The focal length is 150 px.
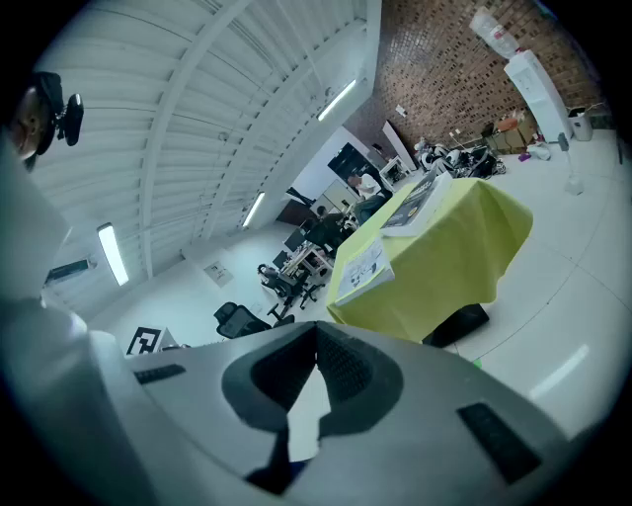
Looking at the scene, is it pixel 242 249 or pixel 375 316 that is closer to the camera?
pixel 375 316

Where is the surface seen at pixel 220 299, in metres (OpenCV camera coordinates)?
(-2.127, 1.101, 2.940)

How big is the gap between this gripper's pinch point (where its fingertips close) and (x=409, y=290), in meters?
0.409

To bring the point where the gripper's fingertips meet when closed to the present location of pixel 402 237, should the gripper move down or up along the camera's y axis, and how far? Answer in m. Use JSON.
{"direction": "up", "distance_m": 0.092}

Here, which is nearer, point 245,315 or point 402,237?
point 402,237

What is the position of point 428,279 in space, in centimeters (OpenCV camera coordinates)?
(32.6, 8.2, 37.1)

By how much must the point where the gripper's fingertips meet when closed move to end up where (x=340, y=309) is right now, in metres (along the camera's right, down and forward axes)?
(0.087, 0.140, 0.360)

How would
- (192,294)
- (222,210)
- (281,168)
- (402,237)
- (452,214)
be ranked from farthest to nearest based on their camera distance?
(281,168), (222,210), (192,294), (402,237), (452,214)

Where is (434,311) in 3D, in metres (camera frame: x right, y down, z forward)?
(0.387, 0.198, 0.390)

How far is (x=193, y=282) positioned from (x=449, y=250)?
396.4 cm

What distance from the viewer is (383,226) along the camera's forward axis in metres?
0.487

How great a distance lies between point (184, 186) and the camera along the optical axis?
73.76 inches

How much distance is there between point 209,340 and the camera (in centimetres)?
227.6

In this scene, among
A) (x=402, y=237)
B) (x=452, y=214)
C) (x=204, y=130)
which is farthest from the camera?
(x=204, y=130)

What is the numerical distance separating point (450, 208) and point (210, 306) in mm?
3754

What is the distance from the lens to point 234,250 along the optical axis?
13.144ft

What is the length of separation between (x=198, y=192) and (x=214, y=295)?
2192mm

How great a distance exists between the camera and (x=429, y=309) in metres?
0.393

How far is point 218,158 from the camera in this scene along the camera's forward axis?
206.1 centimetres

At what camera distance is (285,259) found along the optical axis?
13.818 ft

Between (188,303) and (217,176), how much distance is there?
2608mm

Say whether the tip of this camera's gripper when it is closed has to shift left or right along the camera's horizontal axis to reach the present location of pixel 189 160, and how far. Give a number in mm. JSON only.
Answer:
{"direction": "left", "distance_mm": 1848}

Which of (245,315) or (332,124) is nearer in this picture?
(245,315)

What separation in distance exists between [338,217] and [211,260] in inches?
127.15

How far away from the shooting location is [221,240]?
391.2cm

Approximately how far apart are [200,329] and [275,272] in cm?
190.3

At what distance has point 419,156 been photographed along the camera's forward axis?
10.147 feet
